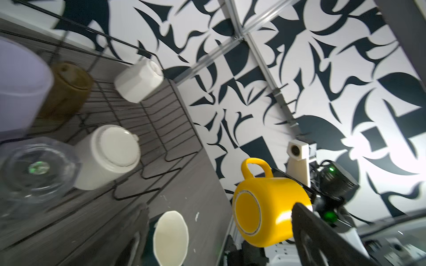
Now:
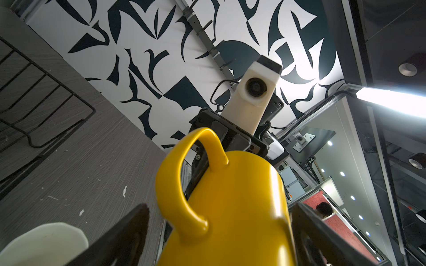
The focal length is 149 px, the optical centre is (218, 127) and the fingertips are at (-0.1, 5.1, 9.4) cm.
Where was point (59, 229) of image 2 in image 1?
[177, 218]
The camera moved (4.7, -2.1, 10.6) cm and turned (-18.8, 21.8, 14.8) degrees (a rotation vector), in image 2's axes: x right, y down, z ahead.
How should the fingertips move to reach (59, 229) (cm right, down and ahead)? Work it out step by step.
Match in image 1: (177, 218)
Lens distortion: small
Without the rotation = (177, 218) rotated by (18.8, -21.8, -14.8) degrees = (139, 183)
Parallax in x = 139 - 59 = 80 px
Pixels from centre = 139 - 218 = -79 px
Depth = (focal length * move right - pixels from centre * move ahead) / parallax = (149 * 4.7 - (-79) * 10.6) / 80 = (700.3 - (-837.4)) / 80 = 1537.7 / 80 = 19.2 cm
Right of the camera: about -20.6 cm
Down from the camera: about 12.4 cm
Offset = (right, down, depth) - fingertips = (-20.6, 12.4, 19.2) - (-0.1, 5.1, 9.4) = (-20.5, 7.3, 9.8) cm
Would closing now pinch that exact spot? no
